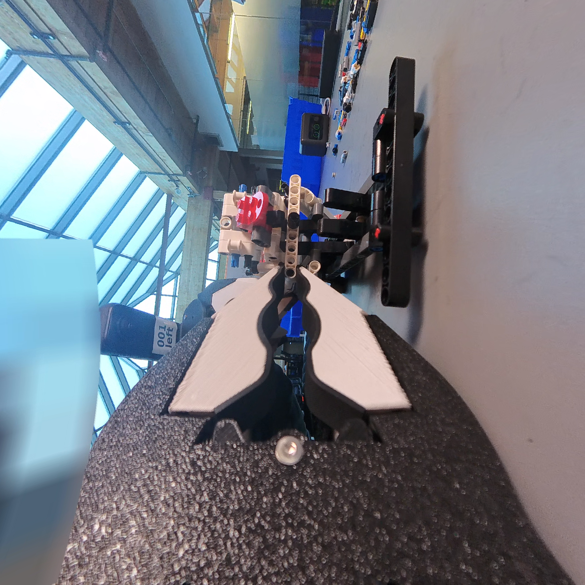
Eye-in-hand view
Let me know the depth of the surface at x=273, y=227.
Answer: It's roughly 14.6 centimeters from the lens.
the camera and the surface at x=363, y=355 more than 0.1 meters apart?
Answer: no
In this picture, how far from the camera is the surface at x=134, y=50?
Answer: I'd say 358.5 centimeters.
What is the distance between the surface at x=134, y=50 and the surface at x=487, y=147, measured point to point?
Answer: ~549.3 centimeters
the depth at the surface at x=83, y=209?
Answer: About 469.5 centimeters from the camera.
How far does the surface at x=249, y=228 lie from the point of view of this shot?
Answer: Roughly 14.0 centimeters from the viewpoint.
